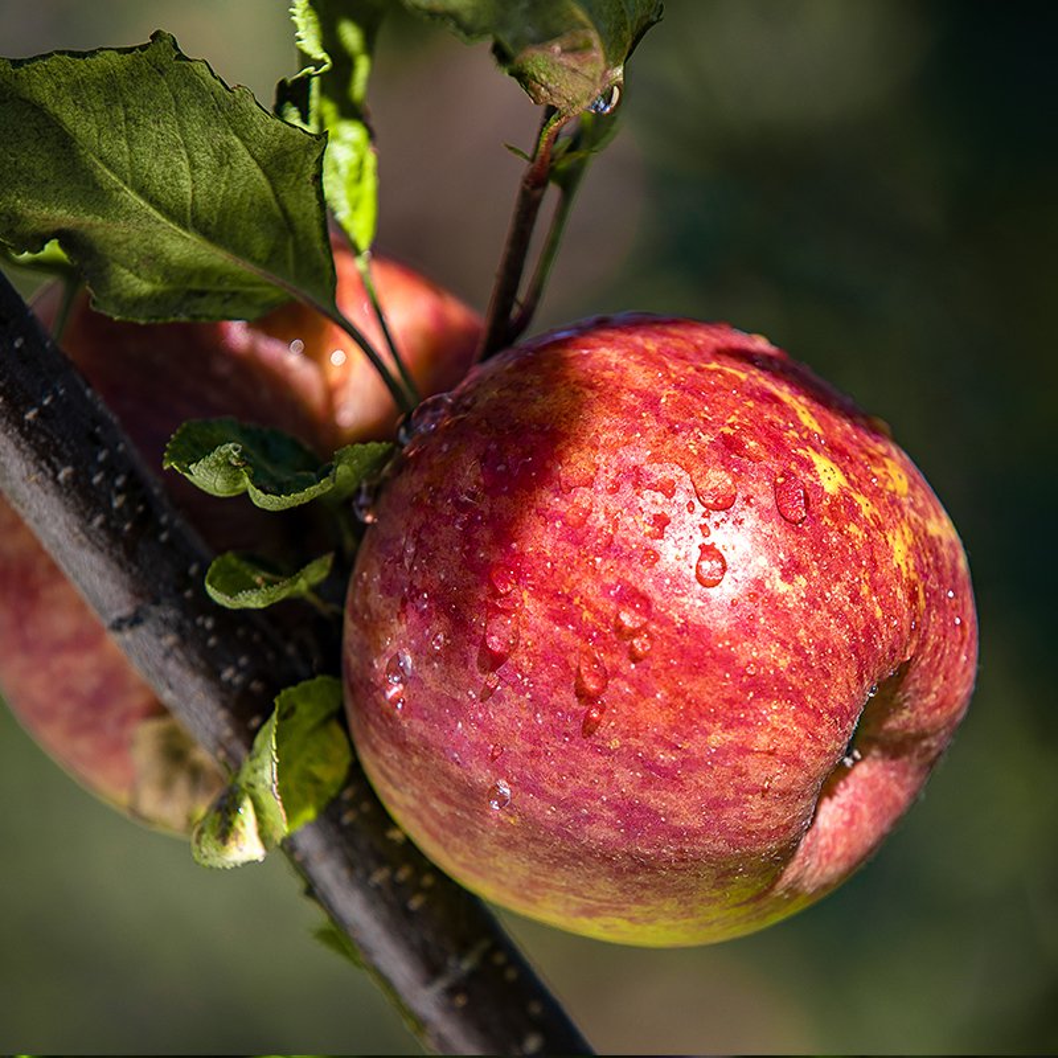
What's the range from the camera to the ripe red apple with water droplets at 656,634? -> 219 mm
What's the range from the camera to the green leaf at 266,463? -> 242 mm
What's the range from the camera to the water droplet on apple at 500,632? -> 223 mm
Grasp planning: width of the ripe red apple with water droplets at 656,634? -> 76 mm
